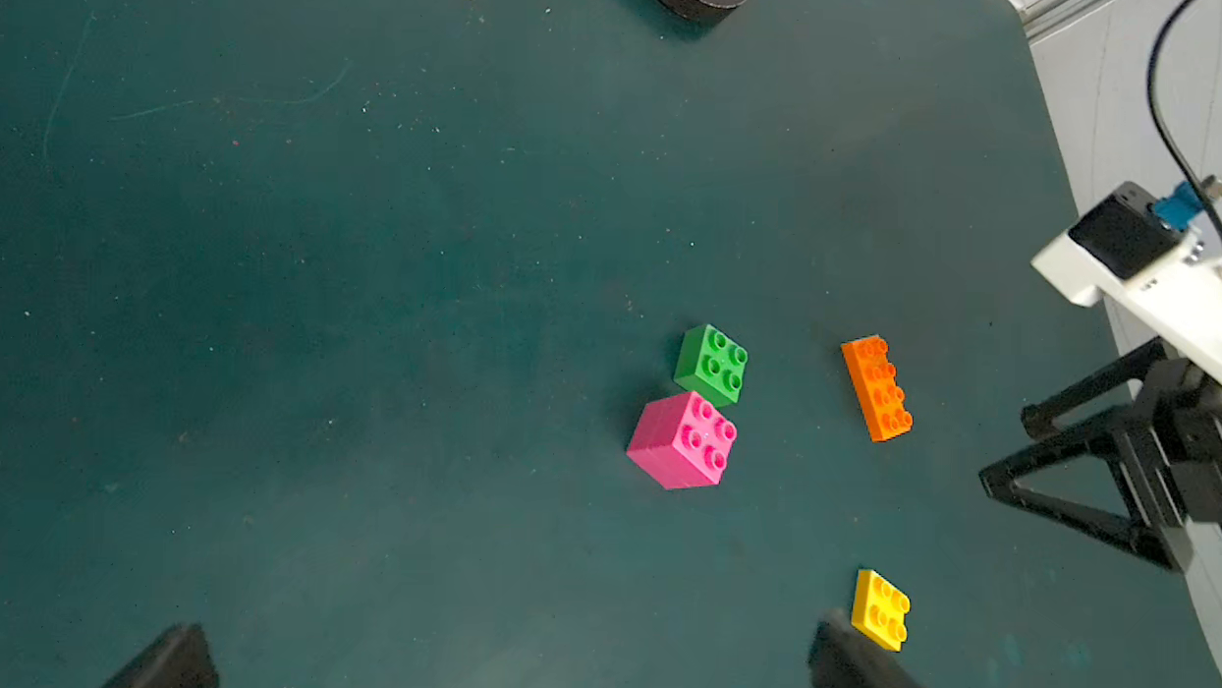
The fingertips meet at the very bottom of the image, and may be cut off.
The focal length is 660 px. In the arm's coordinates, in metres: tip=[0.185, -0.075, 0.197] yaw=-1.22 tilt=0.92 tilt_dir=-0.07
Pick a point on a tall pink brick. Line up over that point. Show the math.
Tall pink brick: pixel (681, 440)
Going straight down, the gripper lands at: (287, 595)
Offset right in the picture ~ 0.166 m
Offset up in the picture ~ 0.062 m
Picture right, in the arm's axes = (cos(yaw), sin(yaw)) = (cos(-1.22), sin(-1.22)) = (0.344, -0.939)
Picture up, in the arm's axes = (-sin(yaw), cos(yaw)) = (0.939, 0.344)
Move = offset right * picture right + offset up * picture up = 0.166 * (0.344, -0.939) + 0.062 * (0.939, 0.344) = (0.115, -0.135) m
Goal = tip + move = (0.185, -0.075) + (0.115, -0.135) = (0.300, -0.210) m
Length of the move = sqrt(0.115**2 + (-0.135)**2) = 0.177 m
Lined up to begin with (within 0.02 m)? 0.177 >= 0.02, so no
